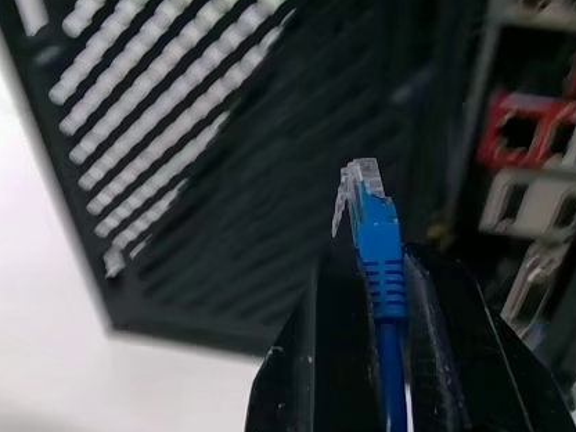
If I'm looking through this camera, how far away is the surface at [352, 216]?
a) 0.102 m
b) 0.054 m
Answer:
a
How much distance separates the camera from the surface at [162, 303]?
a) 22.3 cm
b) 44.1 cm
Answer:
a
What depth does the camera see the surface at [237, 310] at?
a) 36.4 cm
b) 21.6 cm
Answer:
b
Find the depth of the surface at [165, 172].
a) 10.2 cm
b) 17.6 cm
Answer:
b
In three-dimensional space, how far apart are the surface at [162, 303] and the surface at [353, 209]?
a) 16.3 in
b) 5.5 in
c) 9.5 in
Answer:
b
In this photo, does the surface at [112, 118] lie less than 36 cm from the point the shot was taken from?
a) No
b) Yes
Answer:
b
